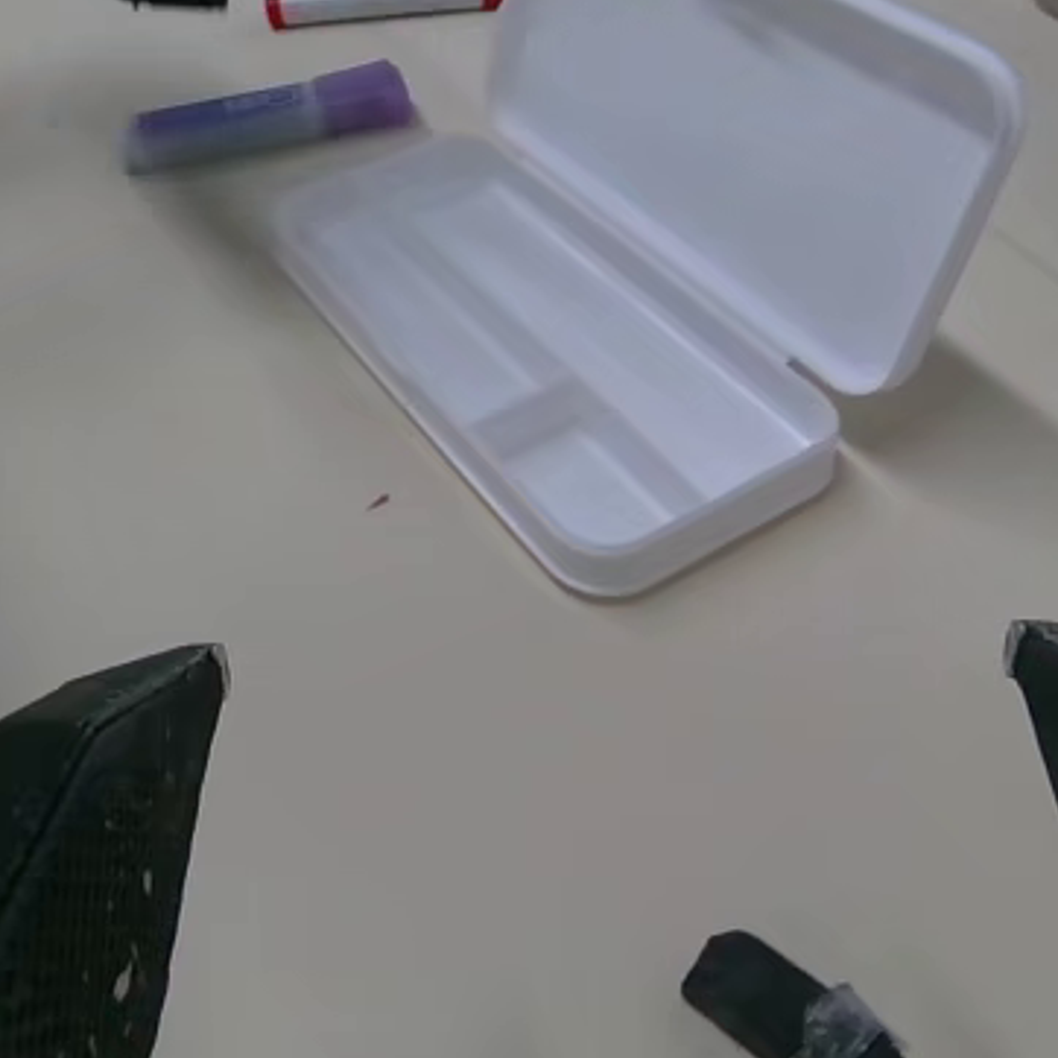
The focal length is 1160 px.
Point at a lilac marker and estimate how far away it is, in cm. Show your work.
Location: (360, 97)
Opposite edges: (127, 143), (406, 90)
Apparent span = √((406 − 127)² + (143 − 90)²) = 284 px
Real span ≈ 10.7 cm
Depth = focal length × real span ÷ apparent span = 1160 × 10.7 ÷ 284 = 43.7 cm
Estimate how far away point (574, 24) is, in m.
0.364
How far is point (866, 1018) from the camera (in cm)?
20.3
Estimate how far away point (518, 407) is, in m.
0.326
